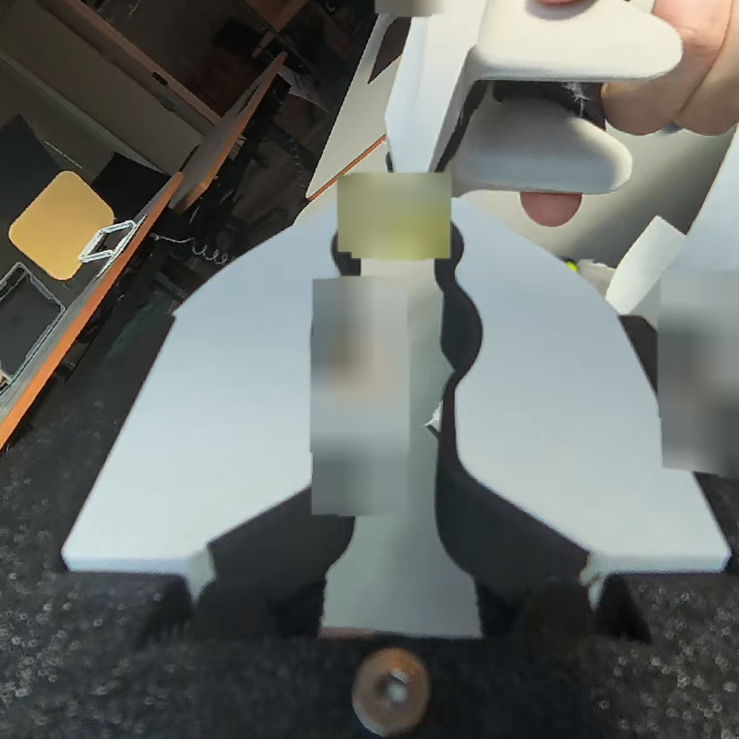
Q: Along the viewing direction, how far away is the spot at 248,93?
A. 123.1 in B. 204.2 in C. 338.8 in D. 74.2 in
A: A
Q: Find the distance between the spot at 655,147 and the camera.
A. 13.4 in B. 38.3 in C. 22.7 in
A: A
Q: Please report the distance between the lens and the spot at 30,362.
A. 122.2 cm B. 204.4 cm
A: B
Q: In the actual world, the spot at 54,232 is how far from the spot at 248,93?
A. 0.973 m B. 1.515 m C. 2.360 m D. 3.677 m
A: B
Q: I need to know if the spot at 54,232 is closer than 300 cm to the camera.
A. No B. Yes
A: B
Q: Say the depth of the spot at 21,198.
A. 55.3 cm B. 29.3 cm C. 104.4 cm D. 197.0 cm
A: D
